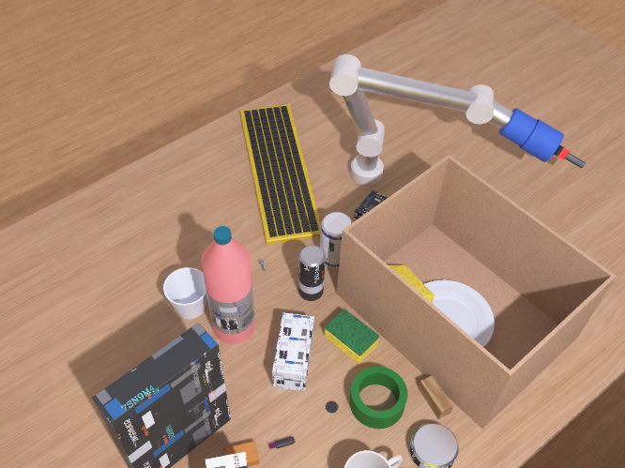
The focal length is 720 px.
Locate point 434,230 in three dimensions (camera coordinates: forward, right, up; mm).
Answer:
(1638, 276, 8)

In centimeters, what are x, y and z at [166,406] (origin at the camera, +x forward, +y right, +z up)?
(113.0, -23.1, -27.3)

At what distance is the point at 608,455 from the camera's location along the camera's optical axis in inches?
83.96

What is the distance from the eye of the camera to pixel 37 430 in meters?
1.33

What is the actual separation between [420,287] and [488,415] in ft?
0.97

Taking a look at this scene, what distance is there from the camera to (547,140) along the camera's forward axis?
1.57 meters

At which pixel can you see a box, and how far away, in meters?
(293, 352), 1.364 meters

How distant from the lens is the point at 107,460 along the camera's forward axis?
1.30 m

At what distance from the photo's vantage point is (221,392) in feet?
4.08

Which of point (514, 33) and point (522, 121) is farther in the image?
point (514, 33)

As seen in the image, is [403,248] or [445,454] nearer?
[445,454]

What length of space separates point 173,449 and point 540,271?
2.584 ft

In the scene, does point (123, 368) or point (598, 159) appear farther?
point (598, 159)

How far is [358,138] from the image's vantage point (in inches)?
64.02

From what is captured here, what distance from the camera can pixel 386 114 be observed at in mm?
1874

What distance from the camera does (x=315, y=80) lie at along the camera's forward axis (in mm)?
1952

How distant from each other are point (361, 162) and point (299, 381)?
0.57 metres

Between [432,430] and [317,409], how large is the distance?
217 mm

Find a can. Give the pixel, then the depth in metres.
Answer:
(333, 236), 1.477 metres
